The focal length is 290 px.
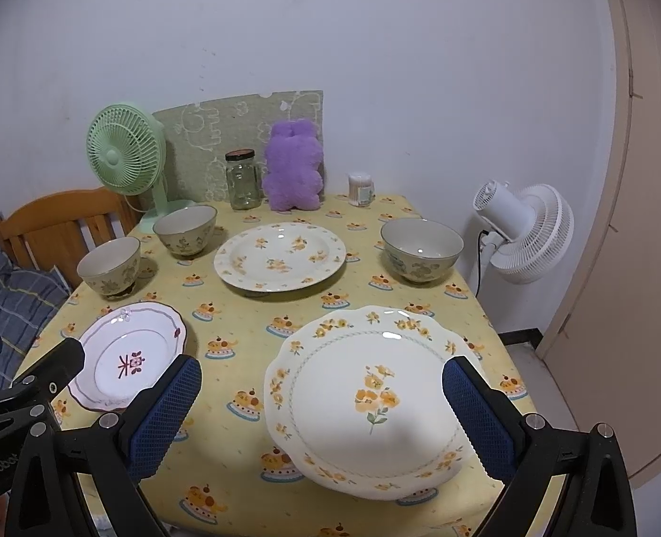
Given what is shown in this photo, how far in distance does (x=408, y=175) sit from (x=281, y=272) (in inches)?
19.44

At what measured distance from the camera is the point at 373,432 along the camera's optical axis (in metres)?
0.234

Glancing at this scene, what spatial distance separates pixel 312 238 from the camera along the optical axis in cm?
50.7

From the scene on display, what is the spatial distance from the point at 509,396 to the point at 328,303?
0.264 metres

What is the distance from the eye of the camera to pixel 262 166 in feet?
2.360

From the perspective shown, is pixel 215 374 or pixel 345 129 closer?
pixel 215 374

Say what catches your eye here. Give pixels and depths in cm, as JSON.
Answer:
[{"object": "white fan", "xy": [525, 230], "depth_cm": 61.5}, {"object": "round floral plate", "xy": [279, 256], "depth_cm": 49.4}]

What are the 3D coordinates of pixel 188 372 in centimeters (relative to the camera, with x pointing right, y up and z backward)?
(-5.1, -3.7, -9.2)

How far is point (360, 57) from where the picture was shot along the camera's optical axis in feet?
1.889

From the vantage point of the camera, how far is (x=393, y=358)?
1.005 ft

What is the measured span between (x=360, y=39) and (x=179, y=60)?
1.503 feet

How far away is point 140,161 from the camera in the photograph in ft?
1.555

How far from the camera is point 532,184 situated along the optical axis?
762 millimetres

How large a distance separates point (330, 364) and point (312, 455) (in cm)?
10.8

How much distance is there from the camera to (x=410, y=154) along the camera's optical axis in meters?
0.720

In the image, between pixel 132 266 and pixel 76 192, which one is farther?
pixel 76 192

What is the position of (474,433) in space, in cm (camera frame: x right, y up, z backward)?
(4.7, -5.3, -7.6)
